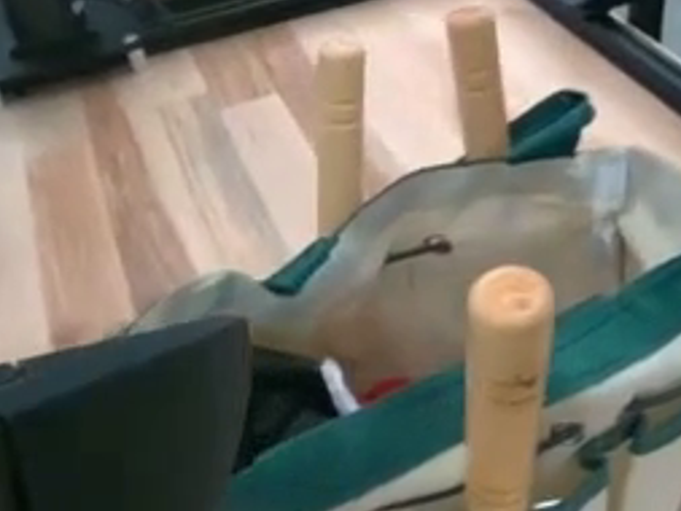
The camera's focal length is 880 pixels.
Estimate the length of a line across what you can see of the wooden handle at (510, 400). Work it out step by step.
Actual span: about 1.6 cm
Opposite edges: (466, 398), (541, 402)
Span in the image = sqrt((541 - 466)^2 + (402 - 398)^2) = 75 px
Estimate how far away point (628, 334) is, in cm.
25.3
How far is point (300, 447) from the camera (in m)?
0.22
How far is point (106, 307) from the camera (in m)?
0.46
